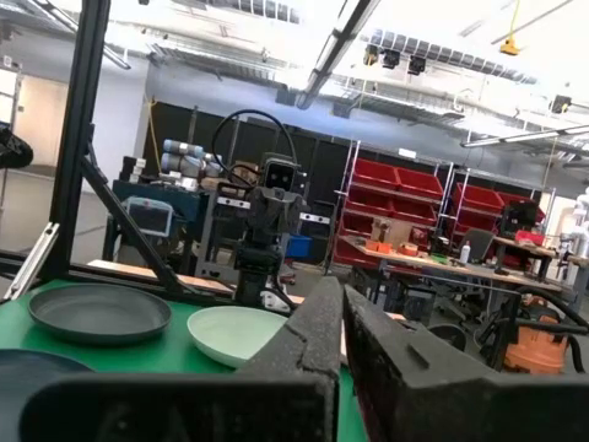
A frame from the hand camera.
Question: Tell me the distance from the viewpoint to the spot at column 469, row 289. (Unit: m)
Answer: 3.55 meters.

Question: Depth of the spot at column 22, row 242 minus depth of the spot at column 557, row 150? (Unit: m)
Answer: -1.58 meters.

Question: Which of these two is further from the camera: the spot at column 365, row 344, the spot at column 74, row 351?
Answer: The spot at column 74, row 351.

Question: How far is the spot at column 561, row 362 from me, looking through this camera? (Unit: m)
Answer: 2.74 meters.

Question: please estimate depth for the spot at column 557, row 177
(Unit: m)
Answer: 4.97 meters.

